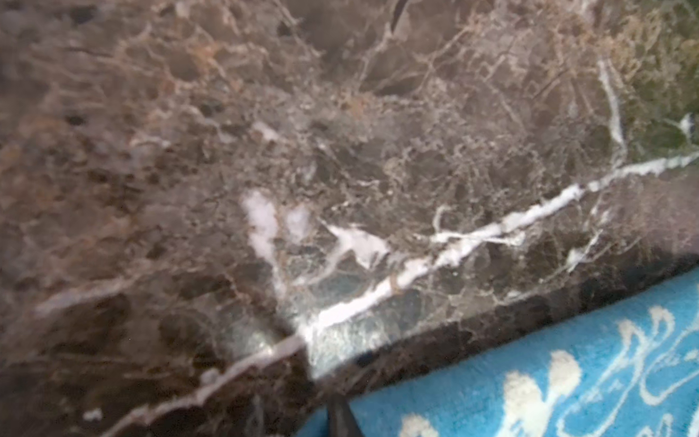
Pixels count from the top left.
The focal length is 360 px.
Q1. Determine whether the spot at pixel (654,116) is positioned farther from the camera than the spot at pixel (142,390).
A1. yes

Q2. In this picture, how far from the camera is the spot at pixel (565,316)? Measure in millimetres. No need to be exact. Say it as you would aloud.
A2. one hundred fifty-nine millimetres

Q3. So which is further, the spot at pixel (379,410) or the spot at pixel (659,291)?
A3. the spot at pixel (659,291)

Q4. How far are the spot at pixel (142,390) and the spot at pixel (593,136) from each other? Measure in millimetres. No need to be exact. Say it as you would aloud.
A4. one hundred fifty-nine millimetres

